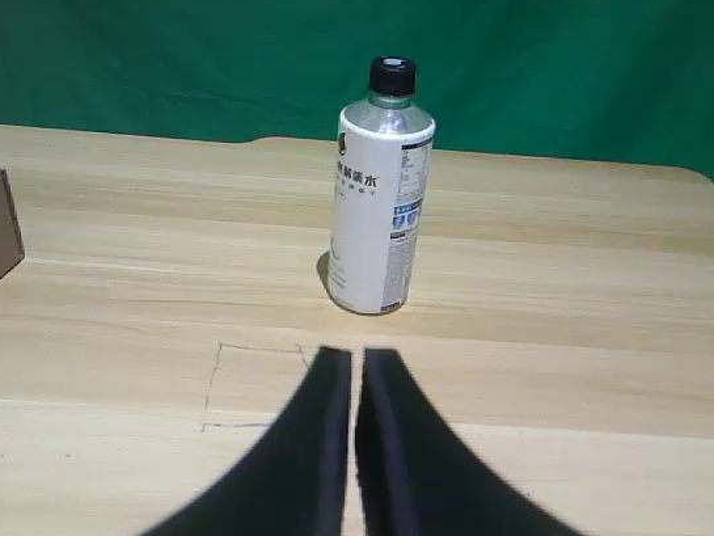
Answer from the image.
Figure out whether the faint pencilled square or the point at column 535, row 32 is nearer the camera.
the faint pencilled square

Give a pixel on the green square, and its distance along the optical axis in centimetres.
green square not visible

